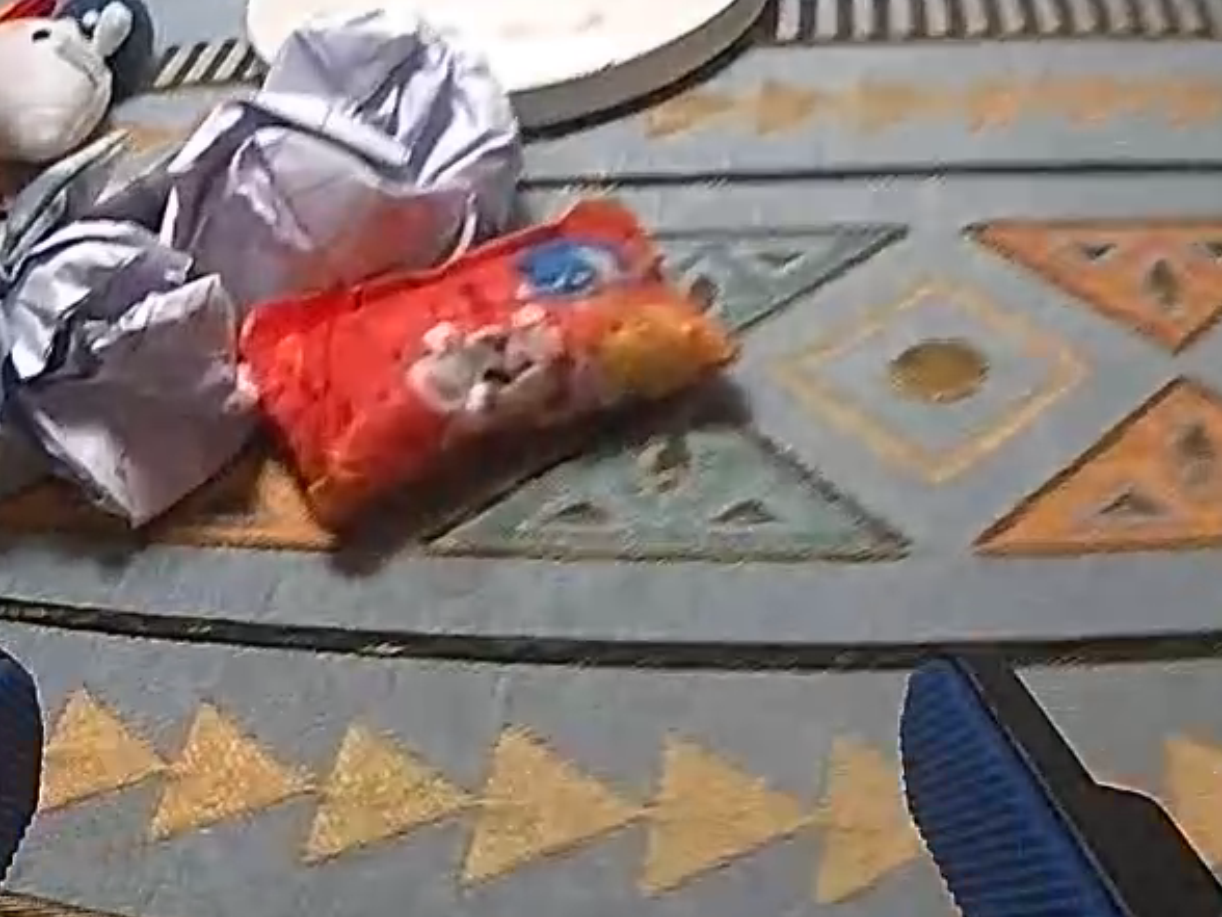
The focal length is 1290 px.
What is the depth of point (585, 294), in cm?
24.0
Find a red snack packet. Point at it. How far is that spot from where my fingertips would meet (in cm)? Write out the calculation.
Where the fingertips would meet: at (473, 673), depth ≈ 12.9 cm
Red snack packet: at (535, 331), depth ≈ 23.3 cm
Forward = object depth - fingertip depth = 23.3 - 12.9 = 10.4 cm
Right of the fingertips ≈ 1.2 cm
Down from the fingertips ≈ -3.4 cm
Distance = sqrt(forward^2 + right^2 + down^2) = sqrt(10.4^2 + 1.2^2 + (-3.4)^2) = 11.0 cm
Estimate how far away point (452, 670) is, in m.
0.211
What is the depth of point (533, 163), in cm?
31.3
